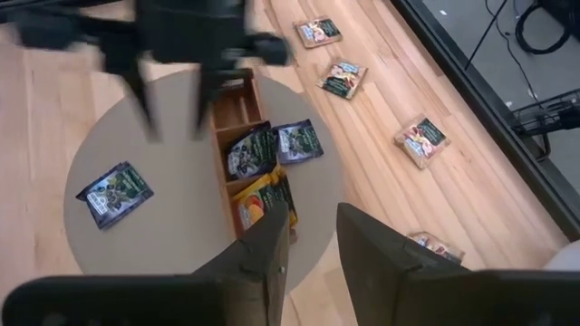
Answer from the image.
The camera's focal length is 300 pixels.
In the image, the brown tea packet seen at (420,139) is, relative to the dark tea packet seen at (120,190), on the right.
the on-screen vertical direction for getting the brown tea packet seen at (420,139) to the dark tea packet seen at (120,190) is down
